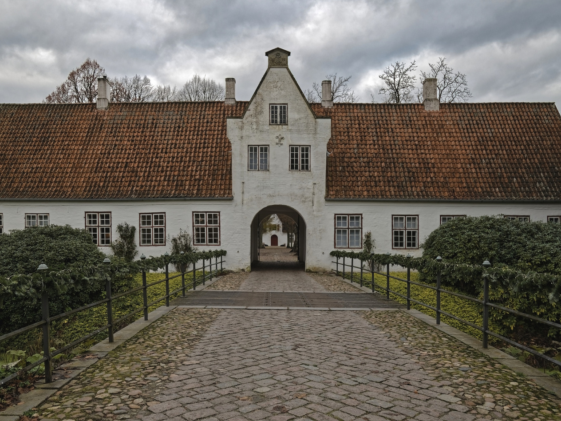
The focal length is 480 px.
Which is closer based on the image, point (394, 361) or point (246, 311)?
point (394, 361)

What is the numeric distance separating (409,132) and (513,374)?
21528 millimetres

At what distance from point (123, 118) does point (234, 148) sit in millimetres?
7651

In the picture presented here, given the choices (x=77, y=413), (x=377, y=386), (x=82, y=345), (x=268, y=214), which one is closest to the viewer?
(x=77, y=413)

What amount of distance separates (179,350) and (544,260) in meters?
10.4

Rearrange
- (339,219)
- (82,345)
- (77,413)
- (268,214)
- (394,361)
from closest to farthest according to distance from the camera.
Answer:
(77,413)
(394,361)
(82,345)
(339,219)
(268,214)

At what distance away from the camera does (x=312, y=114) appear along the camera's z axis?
2371 centimetres

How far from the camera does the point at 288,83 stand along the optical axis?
23.6m

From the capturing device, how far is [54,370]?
6075 millimetres

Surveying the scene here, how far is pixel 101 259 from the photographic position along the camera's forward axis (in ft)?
44.3

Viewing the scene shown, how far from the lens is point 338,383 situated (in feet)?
18.4

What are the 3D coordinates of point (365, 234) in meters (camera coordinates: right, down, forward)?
(4.17, 1.17, 23.82)

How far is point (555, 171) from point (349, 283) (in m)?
14.4

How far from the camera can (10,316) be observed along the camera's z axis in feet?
36.3

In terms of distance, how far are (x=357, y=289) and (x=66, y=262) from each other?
890cm

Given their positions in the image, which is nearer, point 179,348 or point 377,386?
point 377,386

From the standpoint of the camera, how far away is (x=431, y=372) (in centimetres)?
619

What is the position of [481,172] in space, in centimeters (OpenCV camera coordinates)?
(1021, -194, 2483)

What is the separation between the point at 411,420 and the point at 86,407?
10.5 feet

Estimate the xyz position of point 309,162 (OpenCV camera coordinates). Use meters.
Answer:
(1.40, -2.38, 23.67)

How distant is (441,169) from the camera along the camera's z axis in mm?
24861

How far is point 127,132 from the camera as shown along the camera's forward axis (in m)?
26.1

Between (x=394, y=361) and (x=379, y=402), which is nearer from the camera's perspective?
(x=379, y=402)
